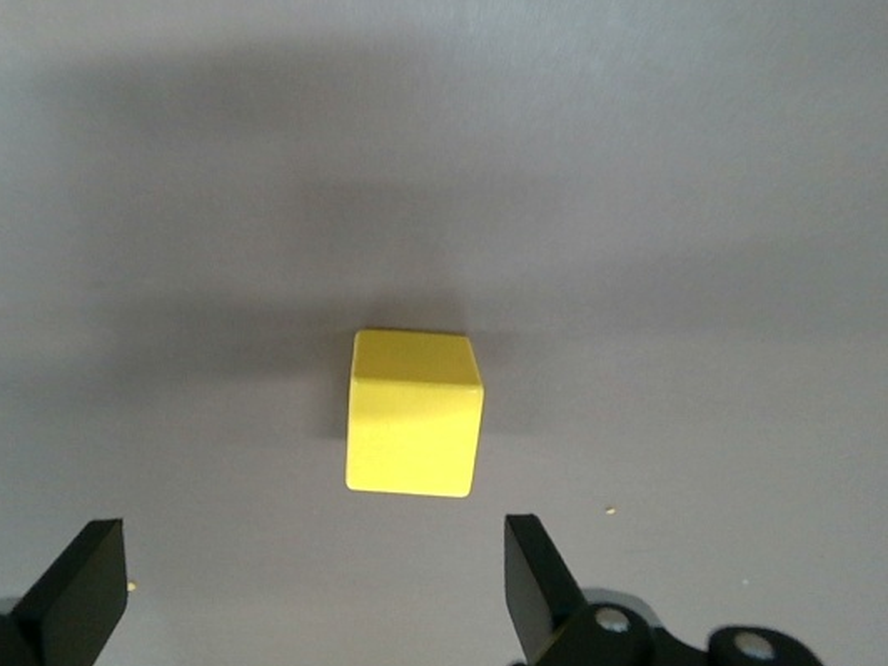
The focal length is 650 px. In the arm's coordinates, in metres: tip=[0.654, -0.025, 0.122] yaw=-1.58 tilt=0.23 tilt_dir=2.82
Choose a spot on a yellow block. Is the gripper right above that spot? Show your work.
Yellow block: at (414, 381)
Spot straight below the gripper: (346, 355)
Gap right in the picture ≈ 0.027 m
Gap up in the picture ≈ 0.000 m
Picture right, in the arm's axes = (cos(yaw), sin(yaw)) = (cos(-1.58), sin(-1.58)) = (-0.009, -1.000)
Picture up, in the arm's axes = (-sin(yaw), cos(yaw)) = (1.000, -0.009)
Move = gap right × picture right + gap up × picture up = 0.027 × (-0.009, -1.000) + 0.000 × (1.000, -0.009) = (0.000, -0.027) m
Goal = tip + move = (0.654, -0.025) + (0.000, -0.027) = (0.654, -0.052) m
Distance to move = √(0.000² + (-0.027)²) = 0.027 m
Lined up (within 0.02 m)? 0.027 ≥ 0.02, so no
